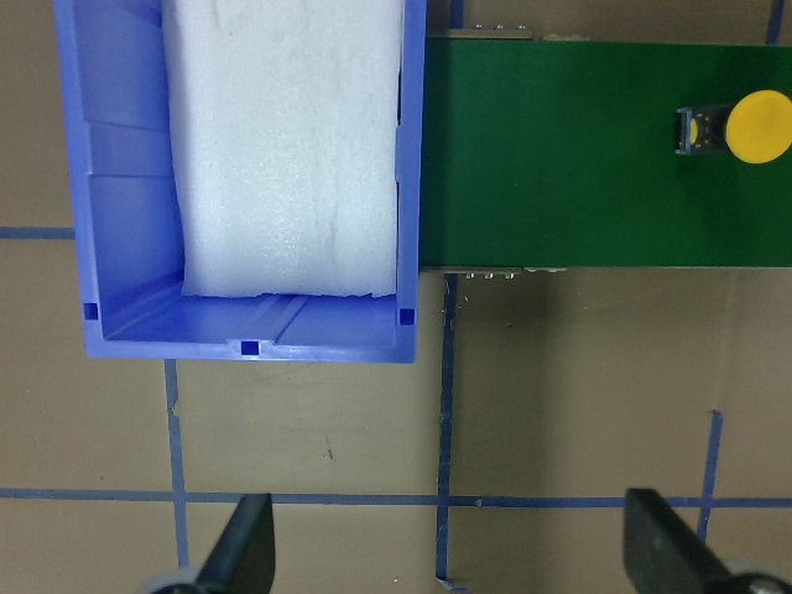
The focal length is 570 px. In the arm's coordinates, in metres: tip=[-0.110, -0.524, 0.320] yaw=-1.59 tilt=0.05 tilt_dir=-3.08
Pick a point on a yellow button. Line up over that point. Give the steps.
Yellow button: pixel (755, 128)
Spot straight below the gripper: (420, 341)
Gap right in the picture ≈ 0.184 m
Gap up in the picture ≈ 0.119 m
Picture right, in the arm's axes = (cos(yaw), sin(yaw)) = (cos(-1.59), sin(-1.59)) = (-0.019, -1.000)
Picture up, in the arm's axes = (-sin(yaw), cos(yaw)) = (1.000, -0.019)
Move = gap right * picture right + gap up * picture up = 0.184 * (-0.019, -1.000) + 0.119 * (1.000, -0.019) = (0.116, -0.186) m
Target = tip + move = (-0.110, -0.524) + (0.116, -0.186) = (0.006, -0.710) m
Distance to move = sqrt(0.116^2 + (-0.186)^2) = 0.219 m
Already lined up (within 0.02 m)? 0.219 >= 0.02, so no
